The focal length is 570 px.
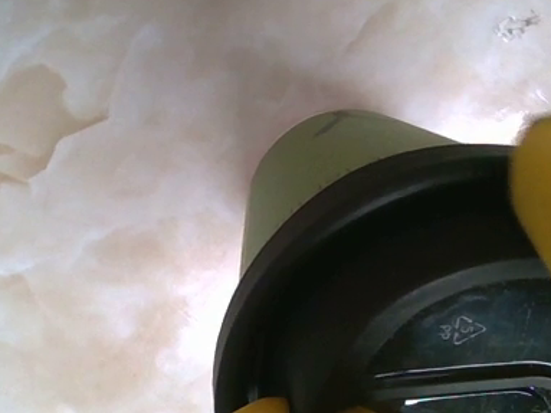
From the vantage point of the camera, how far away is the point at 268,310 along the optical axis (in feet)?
0.290

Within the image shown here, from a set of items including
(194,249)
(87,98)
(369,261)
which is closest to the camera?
(369,261)

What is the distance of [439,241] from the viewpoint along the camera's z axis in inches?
3.07

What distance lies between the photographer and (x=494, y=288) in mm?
81

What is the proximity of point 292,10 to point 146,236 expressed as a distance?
90 mm

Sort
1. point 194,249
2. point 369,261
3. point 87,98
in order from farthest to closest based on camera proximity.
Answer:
point 194,249, point 87,98, point 369,261

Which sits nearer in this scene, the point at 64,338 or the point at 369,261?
the point at 369,261

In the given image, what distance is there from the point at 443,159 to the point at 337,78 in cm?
11.0

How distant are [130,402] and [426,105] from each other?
15.8 centimetres

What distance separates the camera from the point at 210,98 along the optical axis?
18.4 cm

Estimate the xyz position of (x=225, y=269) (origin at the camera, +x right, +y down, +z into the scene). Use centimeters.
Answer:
(-1.8, 2.3, 20.7)

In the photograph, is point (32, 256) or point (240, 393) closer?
point (240, 393)

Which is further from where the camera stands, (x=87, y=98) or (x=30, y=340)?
(x=30, y=340)

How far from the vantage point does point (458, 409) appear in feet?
0.306

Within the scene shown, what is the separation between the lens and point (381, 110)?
19.2 centimetres

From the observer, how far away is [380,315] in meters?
0.075

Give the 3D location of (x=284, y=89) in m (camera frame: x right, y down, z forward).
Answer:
(0.003, -0.038, 0.186)

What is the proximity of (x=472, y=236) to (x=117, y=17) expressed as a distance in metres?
0.135

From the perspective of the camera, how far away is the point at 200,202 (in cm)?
19.6

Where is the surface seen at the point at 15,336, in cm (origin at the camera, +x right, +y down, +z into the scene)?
(-9.4, 4.7, 20.6)

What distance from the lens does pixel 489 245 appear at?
76mm

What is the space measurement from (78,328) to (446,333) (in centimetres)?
16.0

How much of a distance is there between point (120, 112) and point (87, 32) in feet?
0.083
